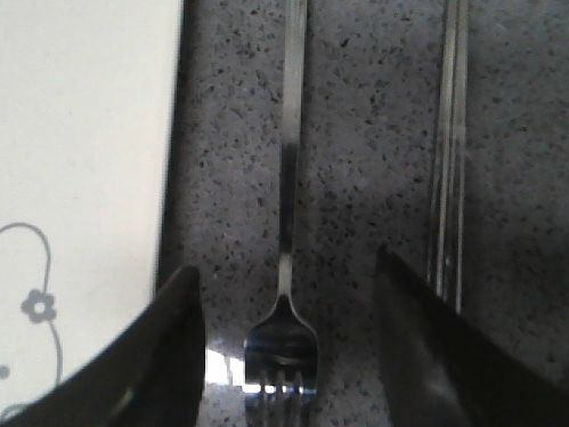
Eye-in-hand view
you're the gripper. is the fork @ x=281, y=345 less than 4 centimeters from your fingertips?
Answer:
Nope.
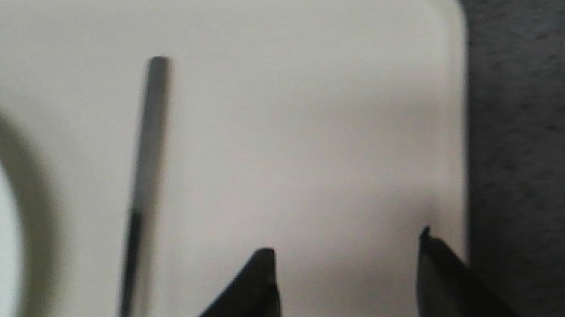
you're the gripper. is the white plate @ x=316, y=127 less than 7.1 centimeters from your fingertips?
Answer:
Nope.
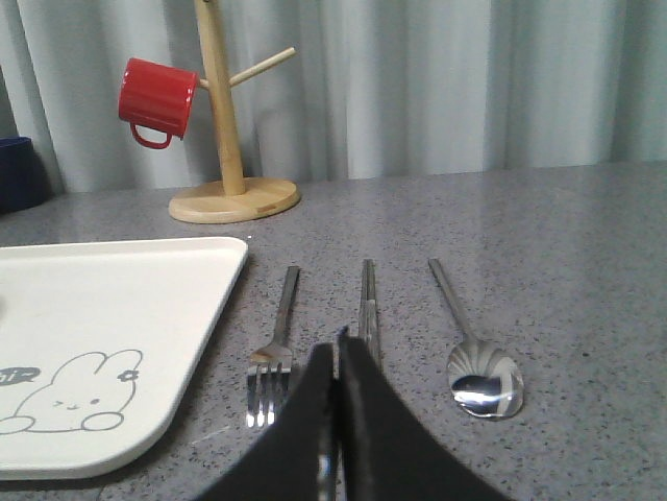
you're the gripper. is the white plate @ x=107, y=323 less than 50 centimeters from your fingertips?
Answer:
Yep.
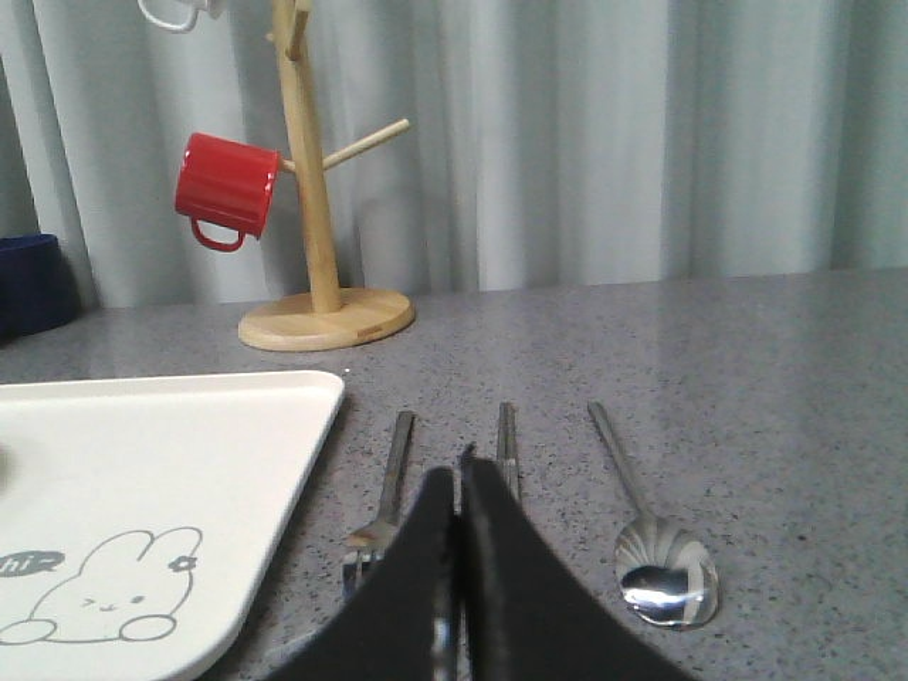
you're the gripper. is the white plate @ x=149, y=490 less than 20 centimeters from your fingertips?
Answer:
Nope.
